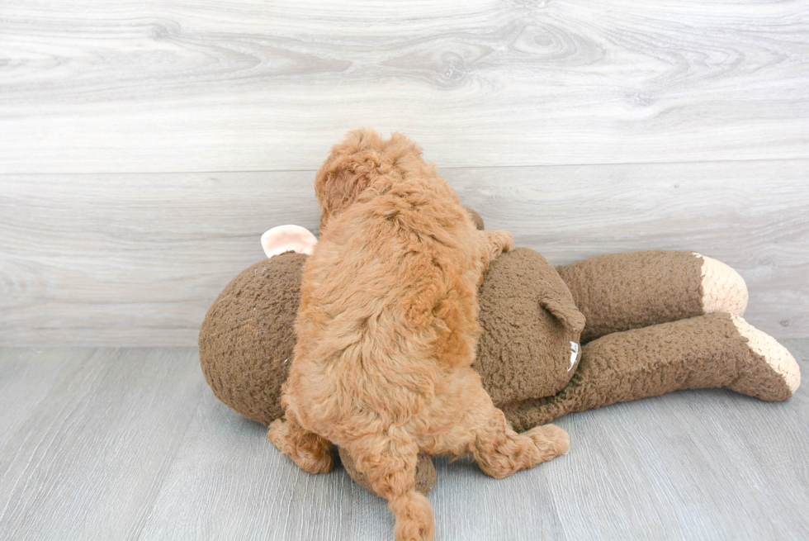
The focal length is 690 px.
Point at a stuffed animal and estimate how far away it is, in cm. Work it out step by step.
Location: (529, 334)
Edges: (199, 339), (773, 339)
Size in pixels = 773 - 199 = 574 px
Actual size ≈ 54.0 cm
Distance from the camera = focal length · actual size / size in pixels = 690 · 54.0 / 574 = 64.9 cm
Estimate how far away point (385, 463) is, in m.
0.51
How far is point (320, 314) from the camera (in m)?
0.53
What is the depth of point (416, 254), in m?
0.53
